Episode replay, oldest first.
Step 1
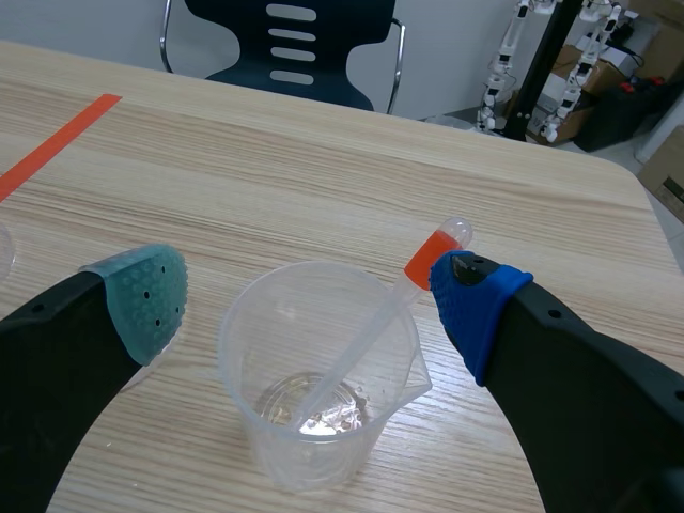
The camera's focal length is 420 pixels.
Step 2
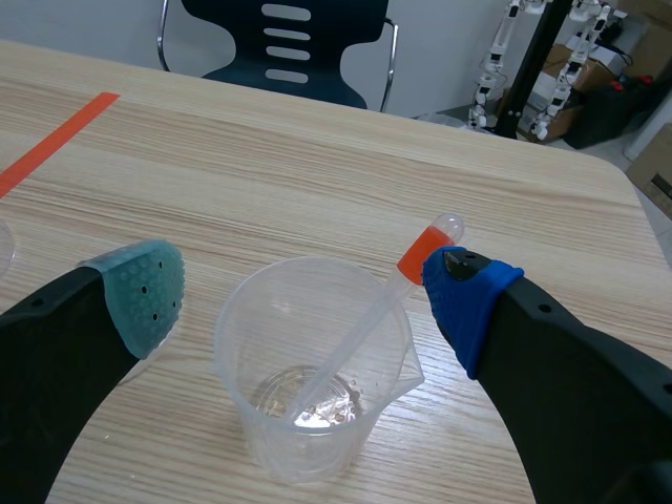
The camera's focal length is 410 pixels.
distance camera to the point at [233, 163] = 36.2 centimeters.
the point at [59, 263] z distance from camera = 27.6 centimeters.
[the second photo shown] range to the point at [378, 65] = 137.1 centimeters.
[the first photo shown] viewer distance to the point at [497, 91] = 154.0 centimeters.
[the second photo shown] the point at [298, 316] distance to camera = 20.7 centimeters.
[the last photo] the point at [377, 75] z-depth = 139.8 centimeters.
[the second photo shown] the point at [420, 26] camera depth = 137.8 centimeters.
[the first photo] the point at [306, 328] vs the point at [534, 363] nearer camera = The point at [534, 363].
